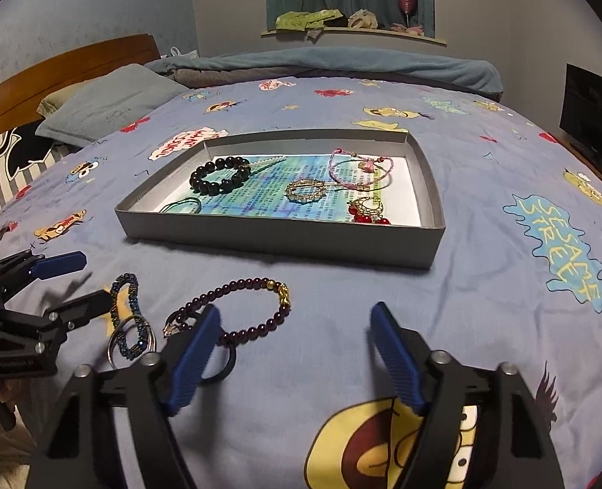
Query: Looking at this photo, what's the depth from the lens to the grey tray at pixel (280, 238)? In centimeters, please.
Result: 17.0 cm.
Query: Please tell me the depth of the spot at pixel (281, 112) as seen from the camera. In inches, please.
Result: 20.5 in.
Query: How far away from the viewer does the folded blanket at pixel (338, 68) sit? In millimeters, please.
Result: 928 mm.
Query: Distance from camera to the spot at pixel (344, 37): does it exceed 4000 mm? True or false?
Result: False.
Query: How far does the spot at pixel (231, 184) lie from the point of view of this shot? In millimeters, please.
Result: 267 mm.
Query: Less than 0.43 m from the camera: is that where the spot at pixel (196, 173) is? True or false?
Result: True.
